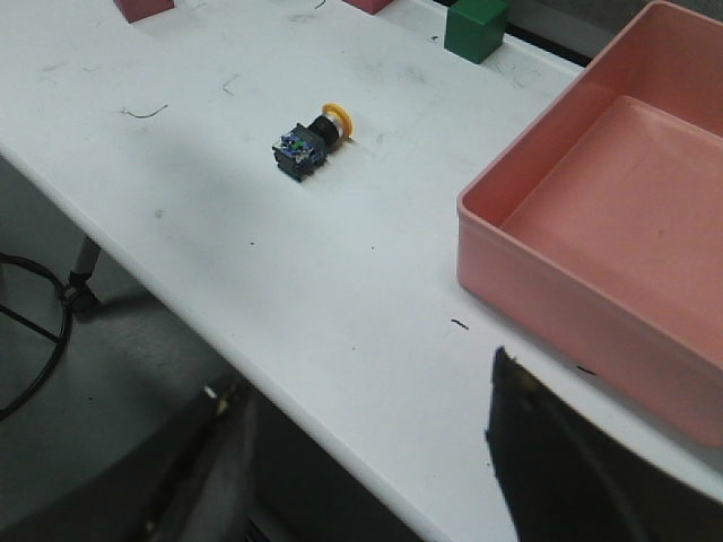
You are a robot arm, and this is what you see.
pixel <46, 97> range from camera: 601 mm.
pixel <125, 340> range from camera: 1268 mm.
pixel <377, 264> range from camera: 475 mm.
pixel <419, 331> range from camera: 438 mm.
